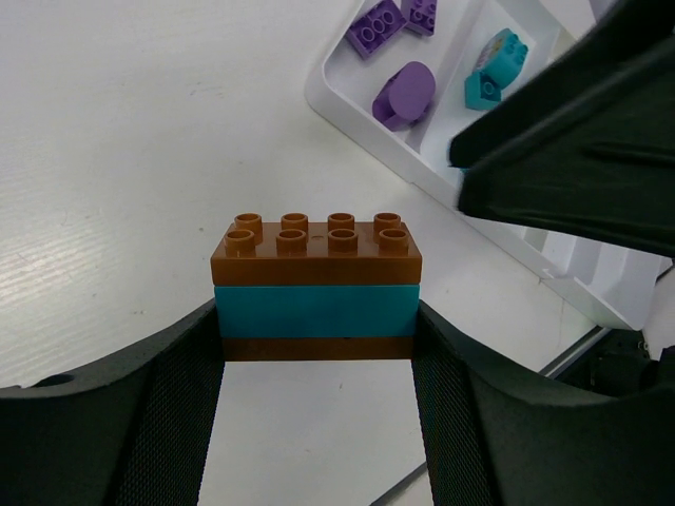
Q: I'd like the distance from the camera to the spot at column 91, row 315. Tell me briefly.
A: Estimated at 28.7 cm.
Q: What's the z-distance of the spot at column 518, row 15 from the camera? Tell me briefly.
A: Maybe 48.0 cm.
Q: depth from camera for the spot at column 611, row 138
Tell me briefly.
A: 10.6 cm, roughly.
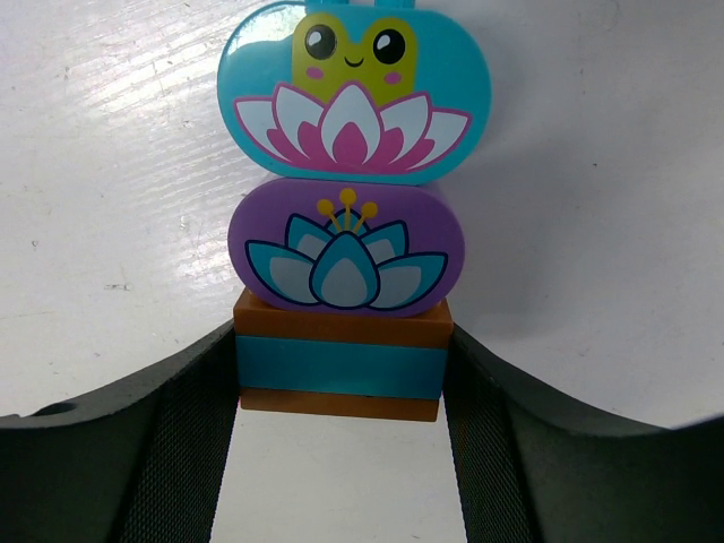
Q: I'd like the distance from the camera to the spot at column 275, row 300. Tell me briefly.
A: Estimated at 12.3 cm.
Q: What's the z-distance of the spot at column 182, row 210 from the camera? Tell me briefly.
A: Maybe 14.8 cm.
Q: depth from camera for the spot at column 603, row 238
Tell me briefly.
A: 14.4 cm, roughly.
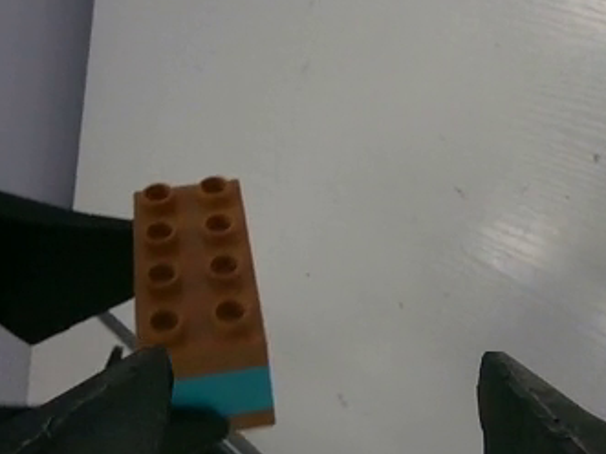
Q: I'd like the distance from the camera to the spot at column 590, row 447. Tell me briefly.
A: Estimated at 8.7 cm.
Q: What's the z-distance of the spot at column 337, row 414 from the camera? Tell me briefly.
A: Maybe 45.7 cm.
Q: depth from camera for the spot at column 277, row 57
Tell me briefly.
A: 47.9 cm, roughly.
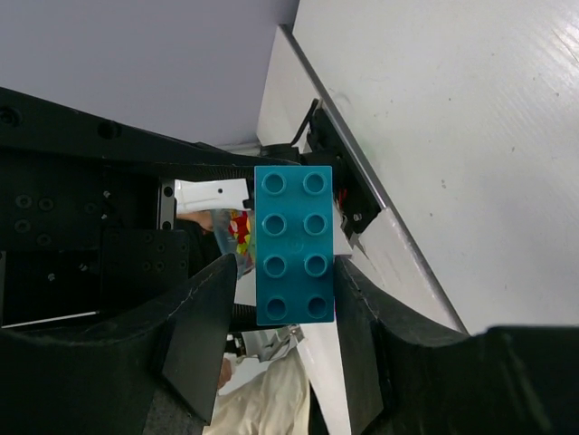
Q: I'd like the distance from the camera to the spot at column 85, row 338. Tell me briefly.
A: Estimated at 6.0 cm.
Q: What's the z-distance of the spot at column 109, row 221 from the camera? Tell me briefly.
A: Maybe 17.7 cm.
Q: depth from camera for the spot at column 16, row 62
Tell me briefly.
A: 52.6 cm, roughly.
